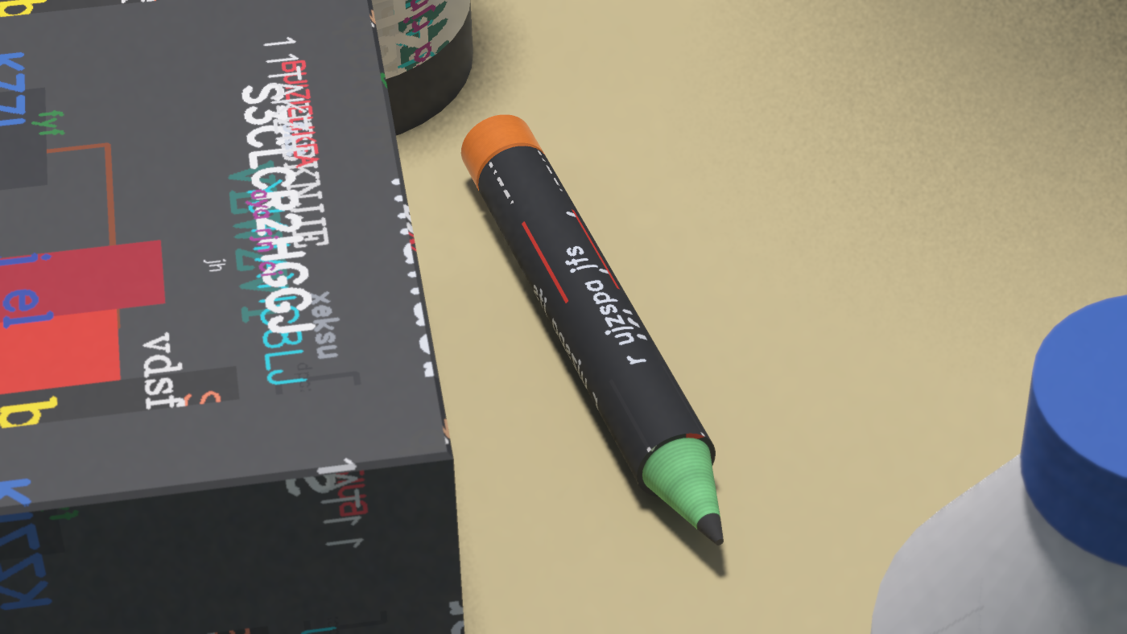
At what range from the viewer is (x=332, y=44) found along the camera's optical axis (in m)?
0.43

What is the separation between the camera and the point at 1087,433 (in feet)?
0.91

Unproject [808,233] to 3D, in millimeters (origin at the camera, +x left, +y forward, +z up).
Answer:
(-47, 513, 16)

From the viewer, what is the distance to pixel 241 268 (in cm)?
39.0

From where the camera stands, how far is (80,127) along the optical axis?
0.41 m

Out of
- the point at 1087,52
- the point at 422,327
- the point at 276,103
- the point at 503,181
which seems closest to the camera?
the point at 422,327

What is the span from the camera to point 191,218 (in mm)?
399

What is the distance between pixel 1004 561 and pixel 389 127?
15.3 centimetres

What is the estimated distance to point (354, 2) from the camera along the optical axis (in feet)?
1.44

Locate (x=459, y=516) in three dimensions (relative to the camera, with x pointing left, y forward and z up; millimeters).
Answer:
(18, 460, -35)

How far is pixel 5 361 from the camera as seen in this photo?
1.234 feet

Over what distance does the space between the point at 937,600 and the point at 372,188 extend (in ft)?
0.44

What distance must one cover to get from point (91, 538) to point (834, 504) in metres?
0.15

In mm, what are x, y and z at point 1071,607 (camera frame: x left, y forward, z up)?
(-55, 287, -31)

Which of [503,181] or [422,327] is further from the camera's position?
[503,181]

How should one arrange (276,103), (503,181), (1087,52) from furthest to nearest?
(1087,52) > (503,181) > (276,103)

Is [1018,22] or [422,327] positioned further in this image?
[1018,22]

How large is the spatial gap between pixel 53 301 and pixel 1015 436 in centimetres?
17.9

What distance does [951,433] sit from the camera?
0.47 m

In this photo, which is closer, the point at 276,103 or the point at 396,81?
the point at 276,103

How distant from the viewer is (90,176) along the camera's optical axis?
0.41 metres

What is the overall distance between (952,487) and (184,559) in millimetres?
154

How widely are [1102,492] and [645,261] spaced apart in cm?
23.8
